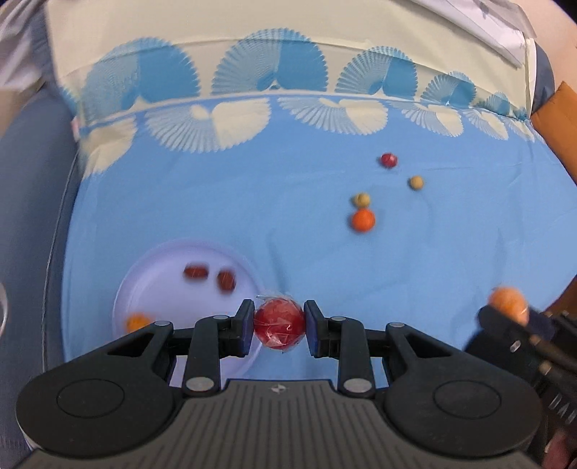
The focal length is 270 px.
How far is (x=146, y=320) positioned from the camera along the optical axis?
0.920 feet

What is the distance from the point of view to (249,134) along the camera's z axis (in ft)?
1.681

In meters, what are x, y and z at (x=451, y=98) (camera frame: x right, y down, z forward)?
(0.581, -0.483, 0.681)

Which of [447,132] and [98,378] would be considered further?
[447,132]

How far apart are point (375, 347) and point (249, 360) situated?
0.225 metres

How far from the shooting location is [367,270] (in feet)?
1.239

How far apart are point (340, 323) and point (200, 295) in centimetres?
26.9

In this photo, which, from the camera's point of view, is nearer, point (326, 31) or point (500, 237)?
point (500, 237)

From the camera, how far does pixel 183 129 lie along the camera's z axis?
19.87 inches

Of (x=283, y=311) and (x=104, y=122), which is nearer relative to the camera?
(x=283, y=311)

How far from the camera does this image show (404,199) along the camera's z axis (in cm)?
45.6

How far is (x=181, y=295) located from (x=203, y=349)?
0.280 metres

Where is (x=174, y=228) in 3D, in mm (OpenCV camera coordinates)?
(-165, -18, 392)

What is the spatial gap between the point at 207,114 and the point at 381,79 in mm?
469

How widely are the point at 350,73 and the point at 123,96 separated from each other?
21.34 inches

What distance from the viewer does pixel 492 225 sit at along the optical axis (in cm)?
44.5

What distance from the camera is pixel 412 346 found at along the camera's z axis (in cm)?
8.5

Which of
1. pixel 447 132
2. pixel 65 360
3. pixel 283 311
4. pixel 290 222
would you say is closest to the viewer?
pixel 283 311

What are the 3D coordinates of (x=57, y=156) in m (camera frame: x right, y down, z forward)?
(-0.417, -0.157, 0.350)

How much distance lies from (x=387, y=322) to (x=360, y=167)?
0.967ft

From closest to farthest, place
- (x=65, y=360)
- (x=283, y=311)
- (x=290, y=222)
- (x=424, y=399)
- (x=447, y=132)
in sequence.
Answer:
1. (x=424, y=399)
2. (x=283, y=311)
3. (x=65, y=360)
4. (x=290, y=222)
5. (x=447, y=132)

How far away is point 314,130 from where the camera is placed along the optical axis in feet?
1.747

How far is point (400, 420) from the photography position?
44 millimetres
